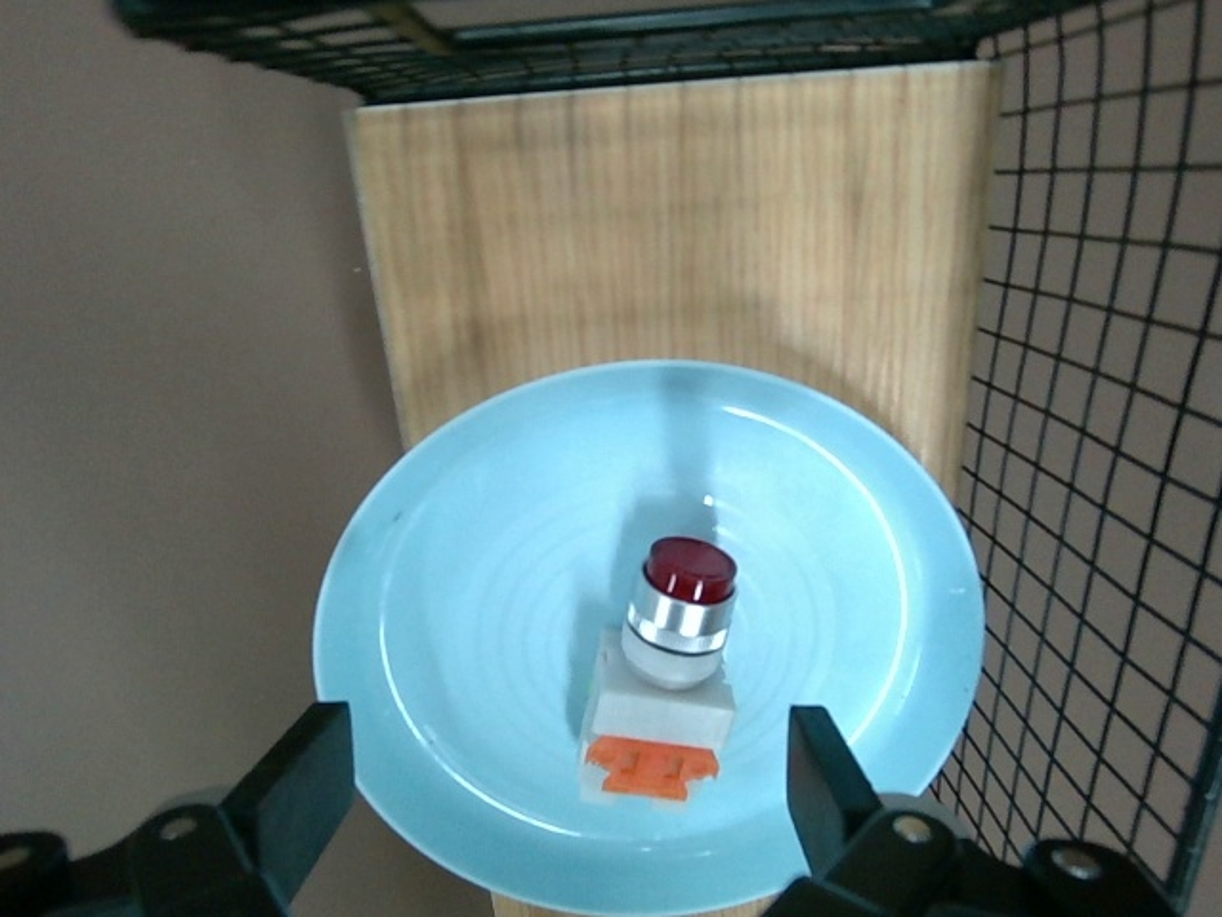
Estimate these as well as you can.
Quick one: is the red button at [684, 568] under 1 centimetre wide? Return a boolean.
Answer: False
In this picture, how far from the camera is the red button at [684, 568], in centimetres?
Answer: Maybe 19.0 centimetres.
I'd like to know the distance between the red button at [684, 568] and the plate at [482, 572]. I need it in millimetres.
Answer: approx 60 millimetres
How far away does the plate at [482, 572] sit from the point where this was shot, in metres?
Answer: Estimated at 0.212 metres.
